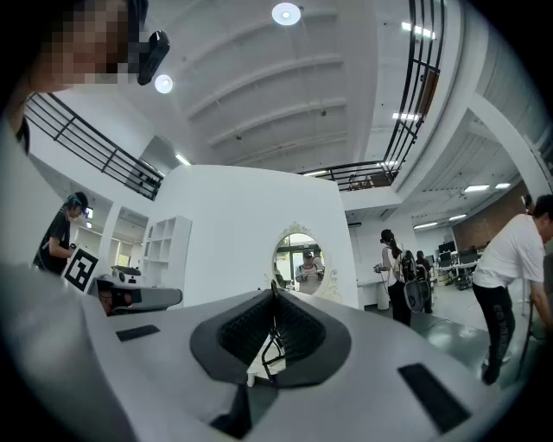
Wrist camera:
Please give distance of the spot at (359,148) from the spot at (175,122). (Unit: meters)
Around 6.74 meters.
Could you tell me how far apart the spot at (209,145) and the spot at (387,213) really are? (Unit: meters)
Around 7.27 meters.
does the spot at (209,145) exceed 4 meters in distance from the camera
True or false?
True.
Which object, the spot at (359,148) or the spot at (265,268), has more distance to the camera?
The spot at (359,148).
Report the depth value at the spot at (250,129). (Unit: meters)
Around 4.13 meters.
Range to the spot at (396,232)? (Unit: meters)
Around 3.42 meters.
